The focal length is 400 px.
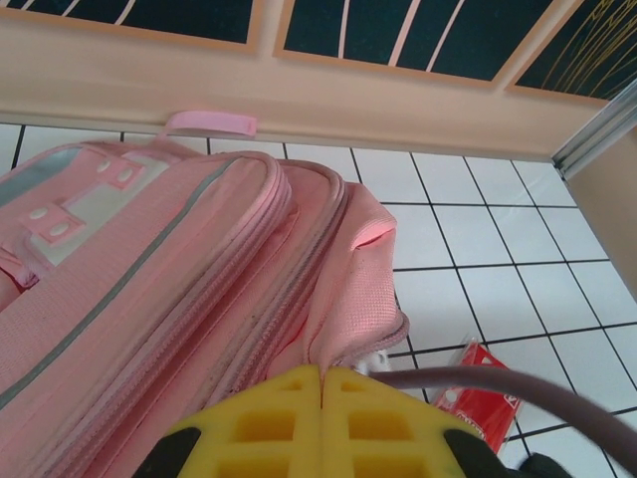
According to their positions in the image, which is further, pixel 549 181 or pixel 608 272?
pixel 549 181

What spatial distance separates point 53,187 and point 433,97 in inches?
19.07

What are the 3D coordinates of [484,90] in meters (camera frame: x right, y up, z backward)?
(0.245, 0.221, -0.572)

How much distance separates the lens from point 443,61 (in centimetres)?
51.5

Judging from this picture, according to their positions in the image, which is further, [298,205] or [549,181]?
[549,181]

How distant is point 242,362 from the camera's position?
0.396ft

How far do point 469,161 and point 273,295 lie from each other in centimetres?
58.4

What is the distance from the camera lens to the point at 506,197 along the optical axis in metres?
0.612

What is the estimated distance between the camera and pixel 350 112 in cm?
55.9

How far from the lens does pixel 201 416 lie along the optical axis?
6.9 cm

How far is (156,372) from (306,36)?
0.425 metres

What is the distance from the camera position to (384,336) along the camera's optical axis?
0.100 m

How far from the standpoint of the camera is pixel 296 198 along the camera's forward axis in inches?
6.30

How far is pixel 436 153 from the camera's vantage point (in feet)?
2.043

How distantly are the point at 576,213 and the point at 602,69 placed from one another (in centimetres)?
22.0

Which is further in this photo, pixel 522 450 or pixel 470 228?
pixel 470 228

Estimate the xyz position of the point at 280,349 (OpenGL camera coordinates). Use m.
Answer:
(-0.012, -0.034, -0.125)

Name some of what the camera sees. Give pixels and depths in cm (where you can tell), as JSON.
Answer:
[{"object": "student bag", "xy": [150, 289]}, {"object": "red packet", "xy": [484, 406], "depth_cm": 40.9}]
